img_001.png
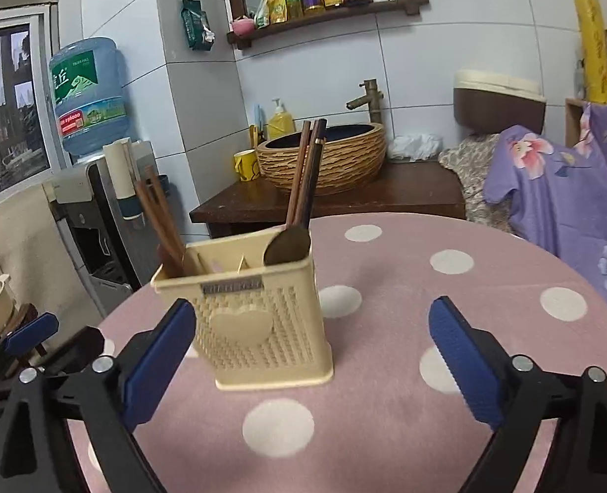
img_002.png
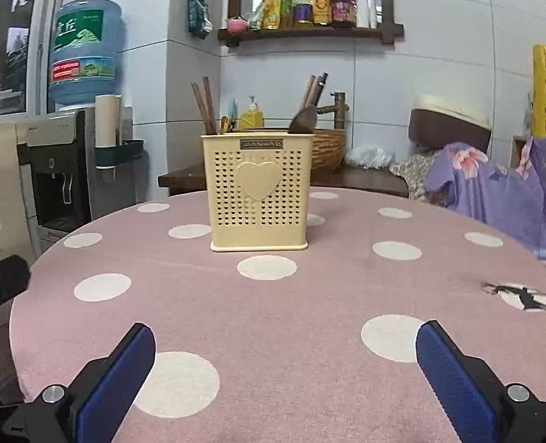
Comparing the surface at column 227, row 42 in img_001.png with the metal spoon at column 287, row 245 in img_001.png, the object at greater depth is the surface at column 227, row 42 in img_001.png.
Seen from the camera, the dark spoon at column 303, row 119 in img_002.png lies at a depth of 0.448 metres.
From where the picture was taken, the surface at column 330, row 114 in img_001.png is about 1.056 metres away.
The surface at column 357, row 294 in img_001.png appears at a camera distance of 0.420 metres.
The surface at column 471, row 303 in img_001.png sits 0.344 metres from the camera.
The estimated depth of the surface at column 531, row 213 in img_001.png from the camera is 0.497 metres.
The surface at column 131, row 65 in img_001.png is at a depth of 0.786 metres.
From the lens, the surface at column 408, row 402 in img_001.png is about 0.254 metres away.
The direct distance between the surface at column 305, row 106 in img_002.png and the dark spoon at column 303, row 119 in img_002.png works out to 0.022 metres.
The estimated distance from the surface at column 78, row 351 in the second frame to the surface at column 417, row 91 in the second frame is 1.325 metres.
